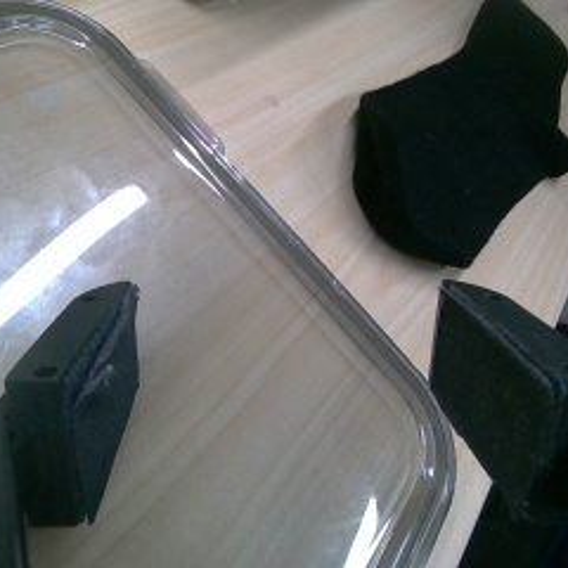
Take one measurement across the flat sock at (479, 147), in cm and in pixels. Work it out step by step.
True span ≈ 8.0 cm
Endpoints: (412, 75), (523, 195)
Apparent span = sqrt((523 - 412)^2 + (195 - 75)^2) = 163 px
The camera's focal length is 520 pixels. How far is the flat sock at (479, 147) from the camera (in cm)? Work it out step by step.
Distance from the camera = focal length * true span / apparent span = 520 * 8.0 / 163 = 25.5 cm
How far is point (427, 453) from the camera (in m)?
0.161
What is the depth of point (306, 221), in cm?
18.2
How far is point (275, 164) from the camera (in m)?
0.186
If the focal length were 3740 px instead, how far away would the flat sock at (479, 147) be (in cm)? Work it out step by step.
Distance from the camera = focal length * true span / apparent span = 3740 * 8.0 / 163 = 183.6 cm
